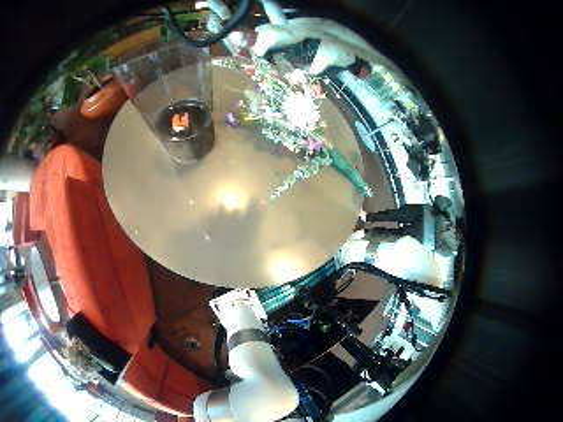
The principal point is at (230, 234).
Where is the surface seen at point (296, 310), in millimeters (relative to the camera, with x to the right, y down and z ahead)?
(236, 271, 393)

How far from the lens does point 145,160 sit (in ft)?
0.864

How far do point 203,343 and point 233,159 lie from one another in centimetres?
145.0

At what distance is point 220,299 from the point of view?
1.174 ft

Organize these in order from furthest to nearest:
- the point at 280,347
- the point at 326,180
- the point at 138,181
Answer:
1. the point at 280,347
2. the point at 326,180
3. the point at 138,181

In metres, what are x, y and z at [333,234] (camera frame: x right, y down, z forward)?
(0.298, 0.002, 0.316)

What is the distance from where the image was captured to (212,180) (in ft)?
0.924

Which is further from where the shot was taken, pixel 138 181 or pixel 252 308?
pixel 252 308

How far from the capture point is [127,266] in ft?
2.248

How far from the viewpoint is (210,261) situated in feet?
0.960

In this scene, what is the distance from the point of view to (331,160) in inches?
10.35

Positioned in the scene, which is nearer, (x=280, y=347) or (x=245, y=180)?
(x=245, y=180)

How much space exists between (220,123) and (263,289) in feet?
1.589

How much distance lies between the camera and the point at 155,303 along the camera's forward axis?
3.121ft

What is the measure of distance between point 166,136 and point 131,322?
968 millimetres

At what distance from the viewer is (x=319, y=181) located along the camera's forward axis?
1.003 ft

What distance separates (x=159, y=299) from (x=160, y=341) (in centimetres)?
52.3

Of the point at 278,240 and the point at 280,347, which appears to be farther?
the point at 280,347

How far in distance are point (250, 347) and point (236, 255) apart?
19.5 centimetres

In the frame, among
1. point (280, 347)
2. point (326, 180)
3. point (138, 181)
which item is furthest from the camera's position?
point (280, 347)

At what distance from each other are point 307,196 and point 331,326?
430 millimetres

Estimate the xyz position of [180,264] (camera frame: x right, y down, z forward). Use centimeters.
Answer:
(-11.3, 7.1, 28.7)

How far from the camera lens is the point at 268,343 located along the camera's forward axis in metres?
0.221
